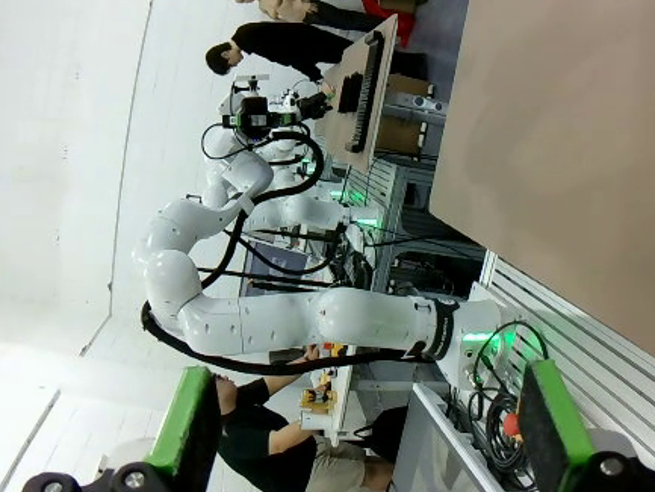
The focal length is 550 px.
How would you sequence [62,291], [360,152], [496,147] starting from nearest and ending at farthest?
1. [496,147]
2. [360,152]
3. [62,291]

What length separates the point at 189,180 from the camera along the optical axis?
532.7 centimetres

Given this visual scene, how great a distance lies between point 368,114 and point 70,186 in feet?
13.57

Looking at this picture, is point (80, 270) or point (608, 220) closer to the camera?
point (608, 220)

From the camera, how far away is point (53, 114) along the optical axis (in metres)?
4.98

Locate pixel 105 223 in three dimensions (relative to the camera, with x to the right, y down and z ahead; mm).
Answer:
(-2273, -217, 5302)

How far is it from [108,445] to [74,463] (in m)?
0.32

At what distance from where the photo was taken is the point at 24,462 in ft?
10.00

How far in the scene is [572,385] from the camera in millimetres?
832

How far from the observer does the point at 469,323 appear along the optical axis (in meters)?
1.07

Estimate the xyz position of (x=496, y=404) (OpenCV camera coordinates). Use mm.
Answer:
(326, 311, 1002)

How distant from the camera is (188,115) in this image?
5.18 meters

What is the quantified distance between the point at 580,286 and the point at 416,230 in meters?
1.61

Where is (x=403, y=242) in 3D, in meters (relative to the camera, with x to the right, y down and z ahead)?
(0.297, -0.011, 2.150)

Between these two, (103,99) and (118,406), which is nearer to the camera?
(118,406)

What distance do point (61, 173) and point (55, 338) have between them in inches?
65.06

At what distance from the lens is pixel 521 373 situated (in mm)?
991

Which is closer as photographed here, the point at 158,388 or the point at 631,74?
the point at 631,74

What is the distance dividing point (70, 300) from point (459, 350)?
529.4cm

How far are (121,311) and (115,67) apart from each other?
251.2cm

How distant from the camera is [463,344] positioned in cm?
106.3

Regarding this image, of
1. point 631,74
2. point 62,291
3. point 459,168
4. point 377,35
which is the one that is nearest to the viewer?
point 631,74

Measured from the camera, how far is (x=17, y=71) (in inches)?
189.63
